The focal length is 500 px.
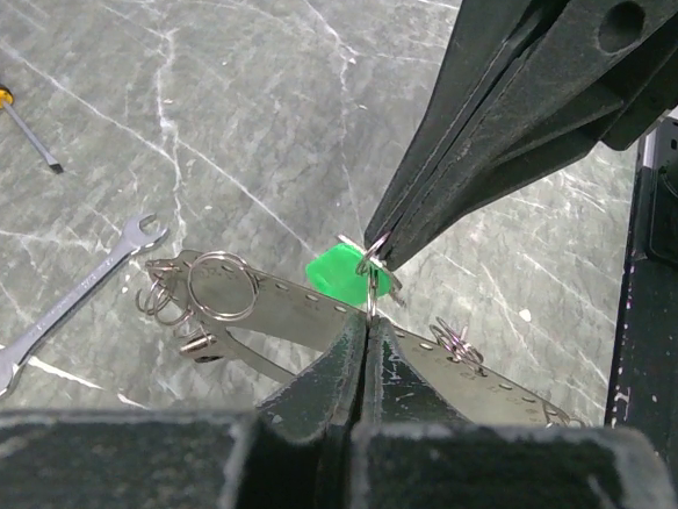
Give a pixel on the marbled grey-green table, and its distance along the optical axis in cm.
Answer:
(251, 113), 49.9 cm

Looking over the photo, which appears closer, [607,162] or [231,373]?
[231,373]

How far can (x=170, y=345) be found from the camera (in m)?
0.363

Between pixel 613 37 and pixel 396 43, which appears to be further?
pixel 396 43

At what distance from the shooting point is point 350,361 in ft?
0.344

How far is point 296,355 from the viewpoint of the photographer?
360 mm

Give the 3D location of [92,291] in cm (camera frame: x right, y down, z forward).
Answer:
(-17.9, 2.7, 38.6)

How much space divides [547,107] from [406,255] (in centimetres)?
5.4

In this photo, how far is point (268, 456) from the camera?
0.131 ft

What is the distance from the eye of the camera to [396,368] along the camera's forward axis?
10.0cm

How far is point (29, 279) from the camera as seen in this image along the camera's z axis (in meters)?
0.390

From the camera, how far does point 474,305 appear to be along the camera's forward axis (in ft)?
1.268

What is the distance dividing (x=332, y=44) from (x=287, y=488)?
579mm

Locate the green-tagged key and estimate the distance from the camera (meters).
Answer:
[333,272], 0.155 meters

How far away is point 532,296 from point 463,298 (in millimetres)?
58

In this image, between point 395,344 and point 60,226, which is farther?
point 60,226

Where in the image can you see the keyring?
(230, 315)

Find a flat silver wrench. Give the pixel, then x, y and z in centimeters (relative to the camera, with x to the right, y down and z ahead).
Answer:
(64, 313), at (-19.3, 4.2, 37.5)

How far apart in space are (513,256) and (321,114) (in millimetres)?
233

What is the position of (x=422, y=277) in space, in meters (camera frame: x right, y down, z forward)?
(0.068, 0.018, 0.400)

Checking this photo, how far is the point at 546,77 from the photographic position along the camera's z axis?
105 millimetres
